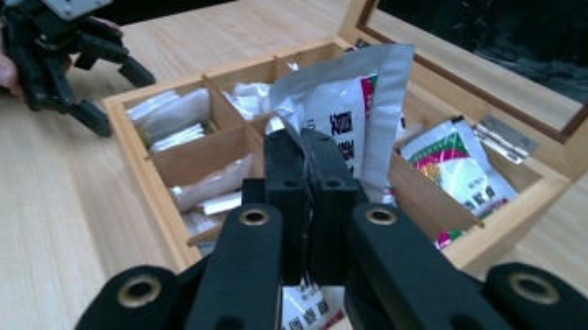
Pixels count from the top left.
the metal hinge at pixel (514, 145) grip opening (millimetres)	19
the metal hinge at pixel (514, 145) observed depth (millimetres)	243
